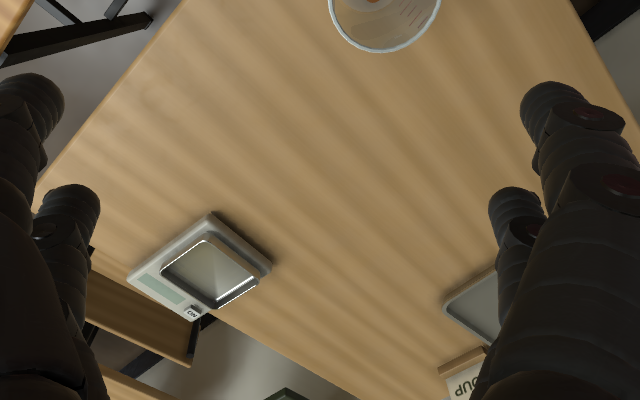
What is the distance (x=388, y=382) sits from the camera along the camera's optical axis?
2.805ft

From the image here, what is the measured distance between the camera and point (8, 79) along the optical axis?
4.44 inches

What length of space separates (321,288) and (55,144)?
1489mm

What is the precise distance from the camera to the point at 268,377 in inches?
59.90

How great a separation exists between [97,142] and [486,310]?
0.647 m

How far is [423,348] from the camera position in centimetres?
79.2

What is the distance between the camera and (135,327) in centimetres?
112.5

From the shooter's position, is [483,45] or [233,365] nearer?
[483,45]

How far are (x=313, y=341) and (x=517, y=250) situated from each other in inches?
27.42

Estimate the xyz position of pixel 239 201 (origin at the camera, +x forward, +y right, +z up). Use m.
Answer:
(0.583, -0.110, -0.002)

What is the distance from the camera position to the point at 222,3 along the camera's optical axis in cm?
43.7

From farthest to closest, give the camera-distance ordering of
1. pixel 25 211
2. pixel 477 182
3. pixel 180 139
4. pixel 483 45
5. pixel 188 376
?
pixel 188 376 → pixel 477 182 → pixel 180 139 → pixel 483 45 → pixel 25 211

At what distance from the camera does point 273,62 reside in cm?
47.4

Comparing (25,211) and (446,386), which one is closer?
(25,211)

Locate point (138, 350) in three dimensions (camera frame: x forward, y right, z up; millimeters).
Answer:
(2473, -1050, -871)

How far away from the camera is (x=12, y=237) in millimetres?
64

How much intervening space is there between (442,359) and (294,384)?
2.400 feet

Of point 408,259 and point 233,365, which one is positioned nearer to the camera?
point 408,259

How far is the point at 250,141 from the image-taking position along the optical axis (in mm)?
530

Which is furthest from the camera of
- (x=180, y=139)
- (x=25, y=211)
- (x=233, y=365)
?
(x=233, y=365)

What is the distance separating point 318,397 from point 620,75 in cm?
127.1

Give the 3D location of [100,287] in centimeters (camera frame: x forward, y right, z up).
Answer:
(112.2, -57.6, -23.0)

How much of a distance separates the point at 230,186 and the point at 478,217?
35.1 cm
